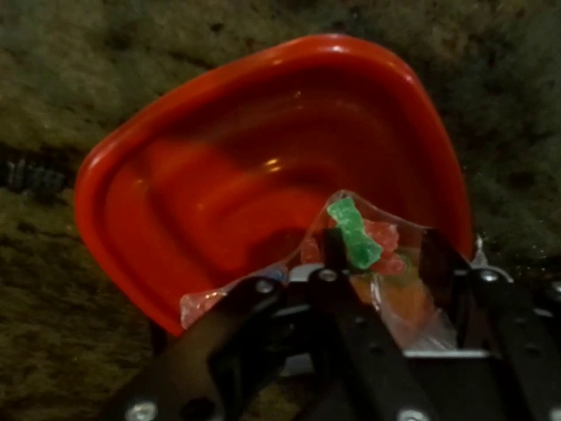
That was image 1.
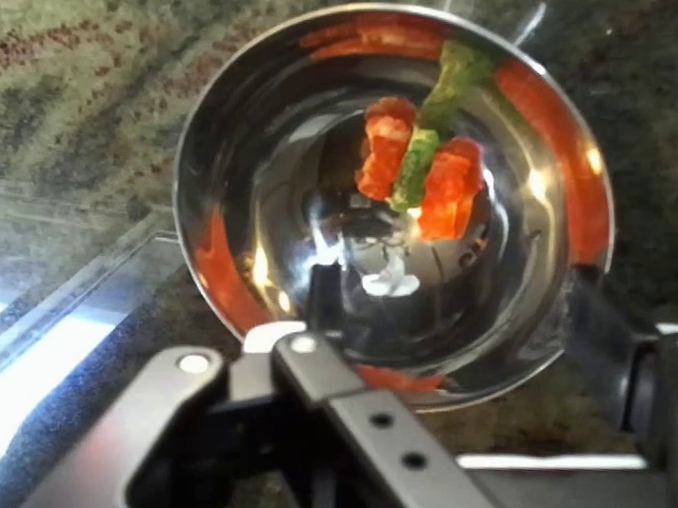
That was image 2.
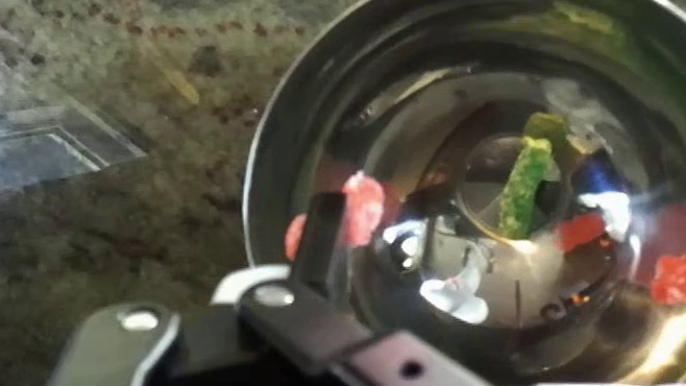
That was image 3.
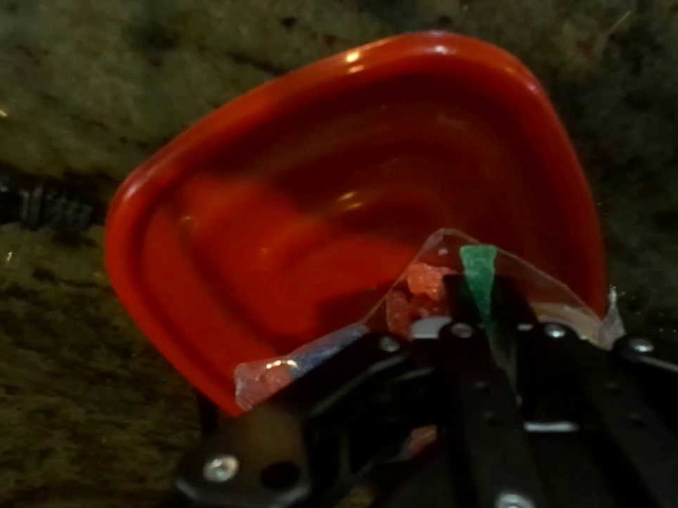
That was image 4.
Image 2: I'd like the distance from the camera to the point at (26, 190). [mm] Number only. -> 295
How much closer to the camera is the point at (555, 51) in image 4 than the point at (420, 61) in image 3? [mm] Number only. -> 46
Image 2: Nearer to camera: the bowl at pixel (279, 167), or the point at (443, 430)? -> bowl at pixel (279, 167)
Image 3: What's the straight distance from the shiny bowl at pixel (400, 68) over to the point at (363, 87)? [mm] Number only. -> 11
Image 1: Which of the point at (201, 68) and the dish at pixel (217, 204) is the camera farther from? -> dish at pixel (217, 204)
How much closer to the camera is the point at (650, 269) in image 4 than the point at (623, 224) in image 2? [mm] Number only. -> 47
